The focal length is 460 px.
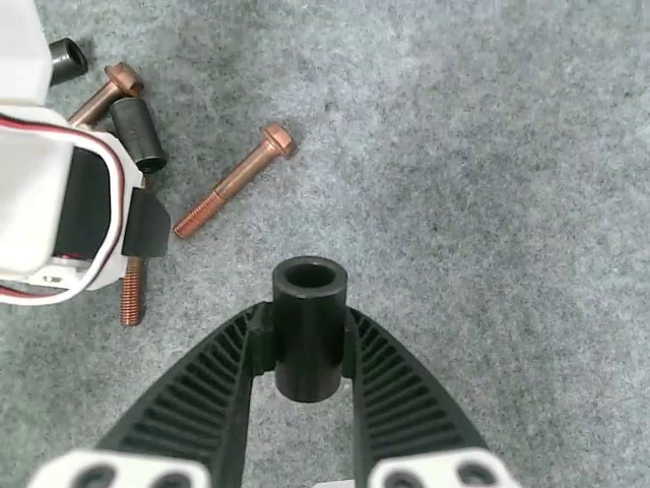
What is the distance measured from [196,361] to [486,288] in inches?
6.18

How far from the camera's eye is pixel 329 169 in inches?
9.14

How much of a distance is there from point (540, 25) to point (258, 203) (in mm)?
167

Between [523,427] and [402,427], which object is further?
[523,427]

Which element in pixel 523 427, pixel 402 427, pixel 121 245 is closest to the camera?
pixel 402 427

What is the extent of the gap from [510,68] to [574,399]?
6.35 inches

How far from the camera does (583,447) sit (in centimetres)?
21.1

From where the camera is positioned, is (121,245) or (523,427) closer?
(121,245)

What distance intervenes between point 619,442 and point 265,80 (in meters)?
0.24

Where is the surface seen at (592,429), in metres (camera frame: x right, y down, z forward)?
(0.119, 0.085, 0.211)

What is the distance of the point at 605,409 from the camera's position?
0.21 m

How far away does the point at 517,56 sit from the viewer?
0.23 m

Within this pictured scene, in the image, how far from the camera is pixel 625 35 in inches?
8.87

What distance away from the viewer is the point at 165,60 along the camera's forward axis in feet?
0.80

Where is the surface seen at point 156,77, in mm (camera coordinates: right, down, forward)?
(-94, -88, 244)

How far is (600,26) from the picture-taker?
8.92 inches

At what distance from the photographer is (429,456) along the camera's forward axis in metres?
0.08

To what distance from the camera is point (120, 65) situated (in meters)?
0.23

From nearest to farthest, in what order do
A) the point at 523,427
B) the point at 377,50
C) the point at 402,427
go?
the point at 402,427 → the point at 523,427 → the point at 377,50

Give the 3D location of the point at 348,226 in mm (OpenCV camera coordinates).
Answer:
(7, -9, 229)

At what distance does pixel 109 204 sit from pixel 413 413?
0.11m

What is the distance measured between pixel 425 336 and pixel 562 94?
136 millimetres

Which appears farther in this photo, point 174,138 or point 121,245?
point 174,138
